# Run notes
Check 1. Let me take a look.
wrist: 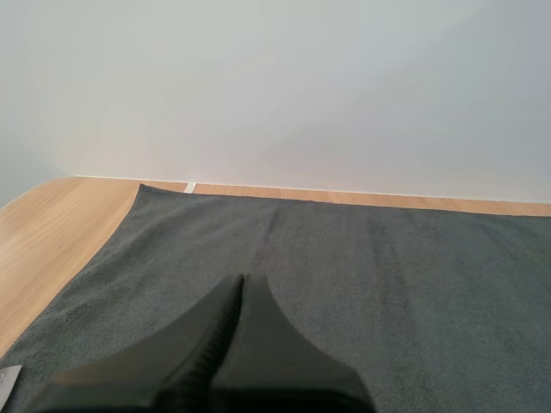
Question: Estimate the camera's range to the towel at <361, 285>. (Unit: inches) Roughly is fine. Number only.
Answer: 13

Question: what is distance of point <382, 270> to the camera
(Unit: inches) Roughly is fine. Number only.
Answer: 13

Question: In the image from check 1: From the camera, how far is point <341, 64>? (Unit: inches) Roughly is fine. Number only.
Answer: 16

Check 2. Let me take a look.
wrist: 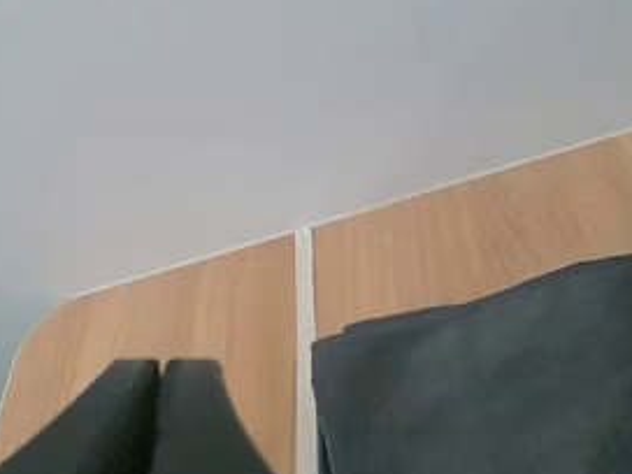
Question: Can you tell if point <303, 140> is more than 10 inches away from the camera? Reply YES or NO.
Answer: YES.

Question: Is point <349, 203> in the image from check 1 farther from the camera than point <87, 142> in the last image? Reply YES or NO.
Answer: NO.

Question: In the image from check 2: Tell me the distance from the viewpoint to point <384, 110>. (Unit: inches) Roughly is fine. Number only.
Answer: 21

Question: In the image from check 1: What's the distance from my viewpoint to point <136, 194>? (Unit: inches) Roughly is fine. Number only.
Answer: 18

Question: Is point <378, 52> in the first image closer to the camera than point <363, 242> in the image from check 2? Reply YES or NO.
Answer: YES.

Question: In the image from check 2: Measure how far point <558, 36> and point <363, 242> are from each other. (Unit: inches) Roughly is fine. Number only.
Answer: 7

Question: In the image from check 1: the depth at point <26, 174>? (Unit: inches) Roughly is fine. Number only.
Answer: 20

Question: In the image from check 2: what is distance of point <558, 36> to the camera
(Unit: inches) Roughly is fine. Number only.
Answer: 20

